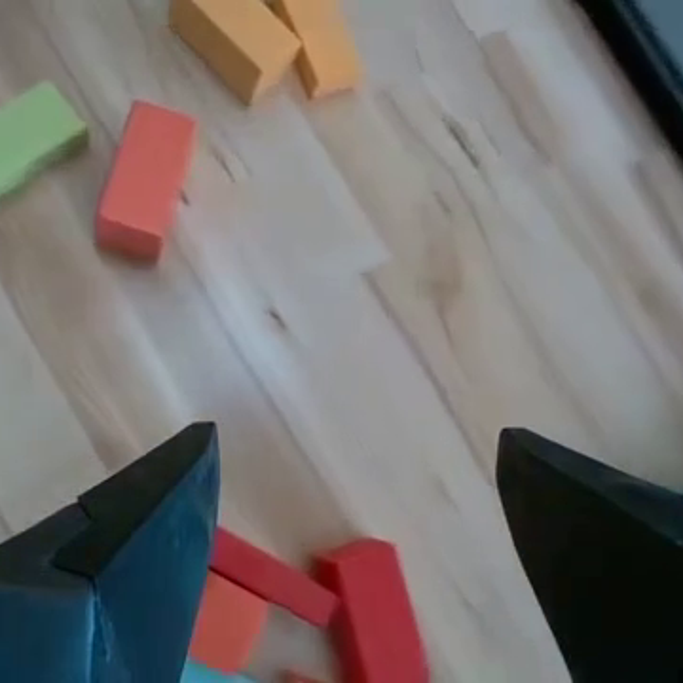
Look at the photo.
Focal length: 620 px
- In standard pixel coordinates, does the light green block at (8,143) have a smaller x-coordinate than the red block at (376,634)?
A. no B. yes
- B
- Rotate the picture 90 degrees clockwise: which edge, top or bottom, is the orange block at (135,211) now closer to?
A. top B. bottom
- A
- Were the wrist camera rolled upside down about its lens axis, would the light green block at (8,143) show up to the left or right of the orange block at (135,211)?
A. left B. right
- B
